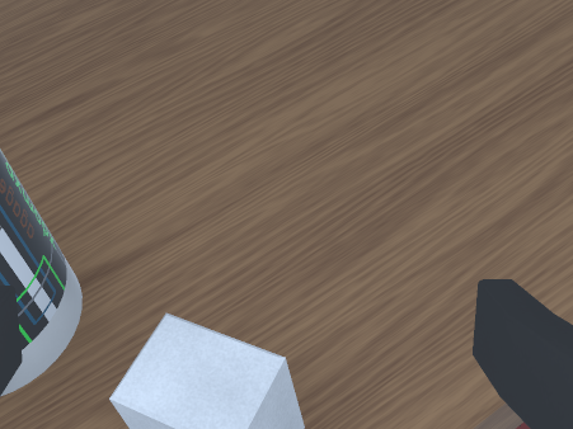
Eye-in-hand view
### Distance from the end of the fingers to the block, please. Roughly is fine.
approx. 2 cm

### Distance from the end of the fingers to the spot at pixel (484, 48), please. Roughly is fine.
approx. 19 cm

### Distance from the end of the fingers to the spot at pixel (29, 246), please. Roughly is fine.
approx. 8 cm

